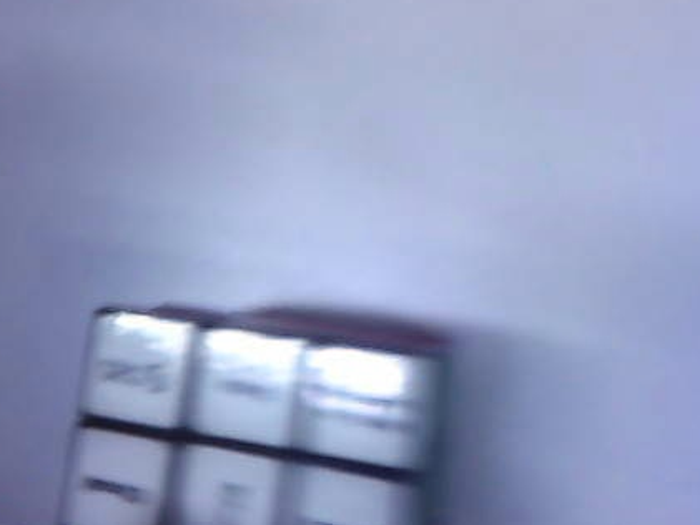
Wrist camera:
At what distance from the camera does the point at column 190, row 191 appear in centimeters?
19.2cm
i need the depth for the point at column 624, row 132
Answer in centimeters.
16.7cm
How distant is the point at column 551, row 419 from the point at column 190, row 191 in centimeters?
10.3cm
Estimate the depth separation of the point at column 128, row 216 relative to the point at column 551, row 419. Answer in centimeters.
2.9cm
